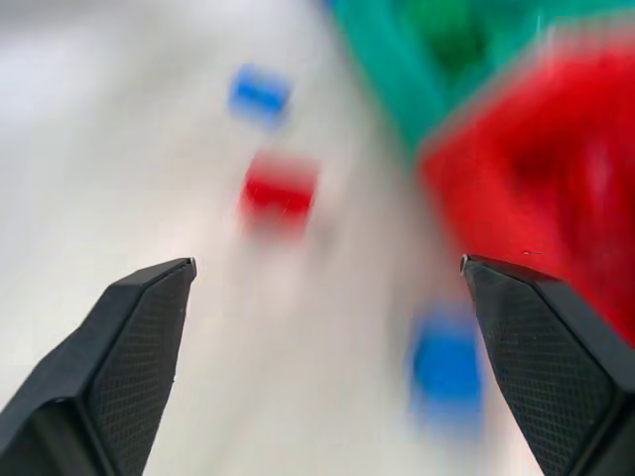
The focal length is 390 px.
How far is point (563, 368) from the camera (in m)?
0.065
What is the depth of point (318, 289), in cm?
18.5
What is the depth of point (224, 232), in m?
0.198
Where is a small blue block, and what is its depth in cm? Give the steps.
Position in the image: (259, 94)
Endpoints: (233, 84), (285, 105)
Span in the image = sqrt((285 - 233)**2 + (105 - 84)**2) = 56 px
True span ~ 3.6 cm
Distance from the camera = focal length * true span / span in the image = 390 * 3.6 / 56 = 25.1 cm
